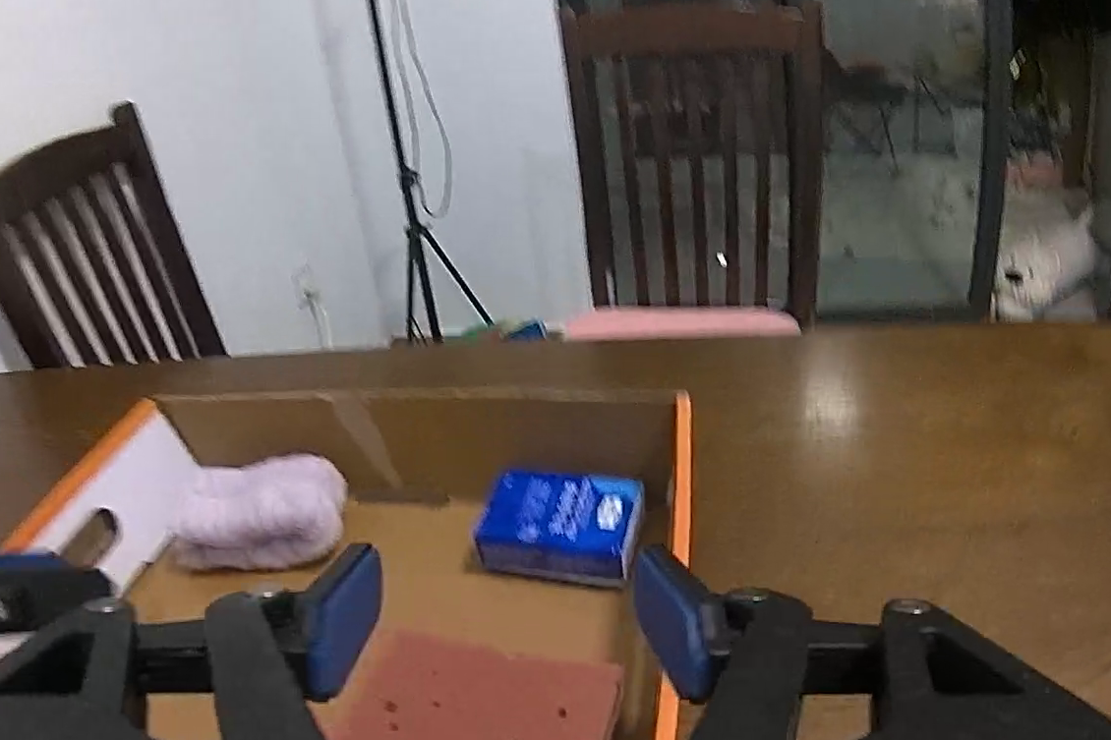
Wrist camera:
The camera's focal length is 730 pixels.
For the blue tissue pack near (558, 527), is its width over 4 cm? yes
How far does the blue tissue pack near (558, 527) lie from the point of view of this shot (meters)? about 0.337 m
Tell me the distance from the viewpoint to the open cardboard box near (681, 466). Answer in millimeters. about 294 mm
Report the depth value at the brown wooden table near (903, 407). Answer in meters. about 0.411 m
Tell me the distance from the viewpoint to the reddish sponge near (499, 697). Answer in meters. about 0.247 m
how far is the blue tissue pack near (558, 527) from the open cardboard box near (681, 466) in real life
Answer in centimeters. about 7.2 cm
